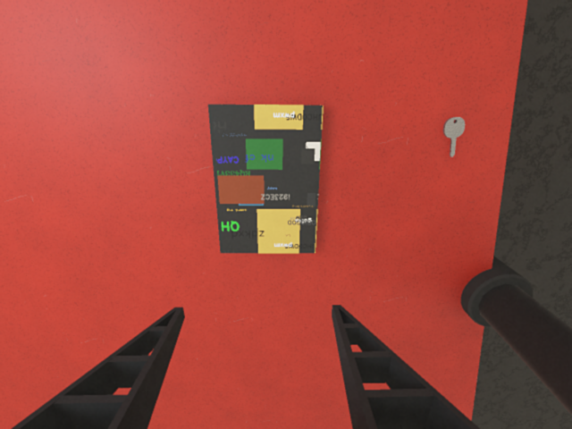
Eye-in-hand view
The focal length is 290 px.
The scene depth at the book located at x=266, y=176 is 0.331 meters.
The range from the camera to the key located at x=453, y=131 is 0.328 meters.
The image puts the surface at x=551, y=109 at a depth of 1.142 meters.
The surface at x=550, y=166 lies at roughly 1.228 meters from the camera.
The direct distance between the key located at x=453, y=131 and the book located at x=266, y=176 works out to 0.220 meters.
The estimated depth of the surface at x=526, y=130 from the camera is 1.171 meters.
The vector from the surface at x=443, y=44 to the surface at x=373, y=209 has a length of 0.191 meters.
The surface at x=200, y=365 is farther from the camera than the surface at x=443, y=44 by 0.156 meters.
